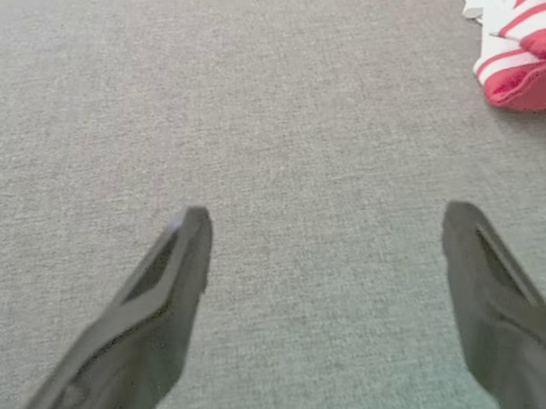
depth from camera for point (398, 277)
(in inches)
6.9

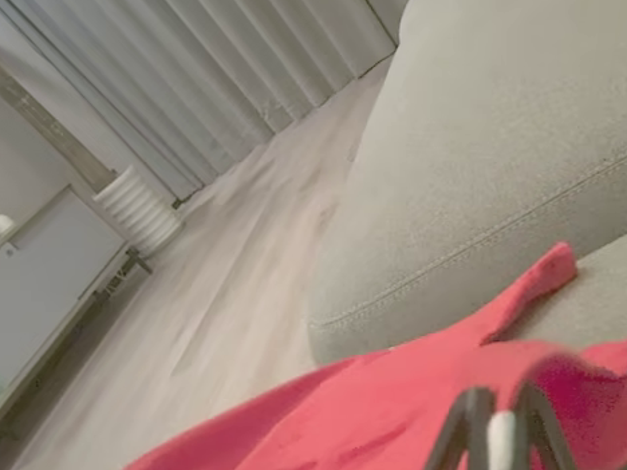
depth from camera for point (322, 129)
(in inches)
134.3

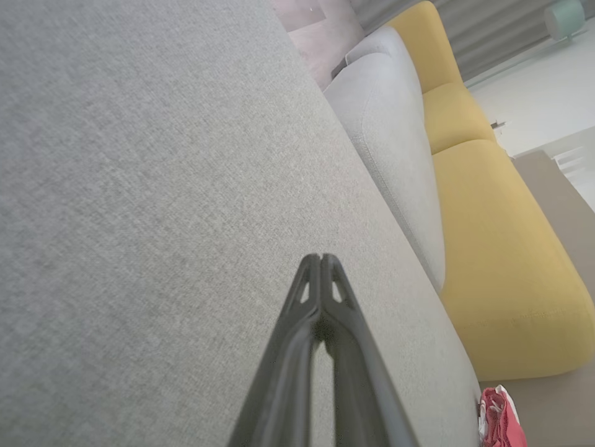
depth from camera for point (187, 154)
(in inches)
6.6

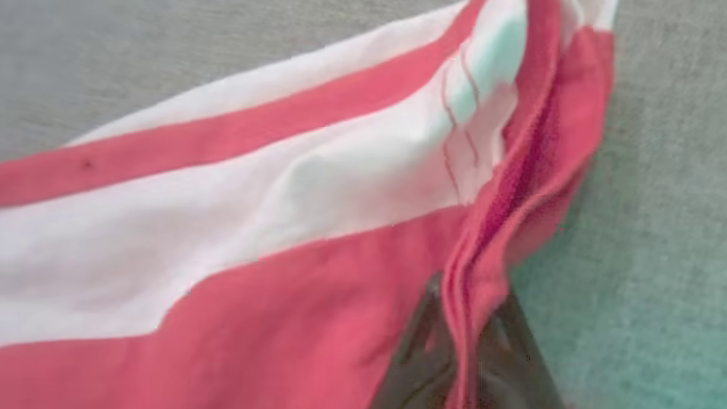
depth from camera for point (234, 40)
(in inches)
6.5

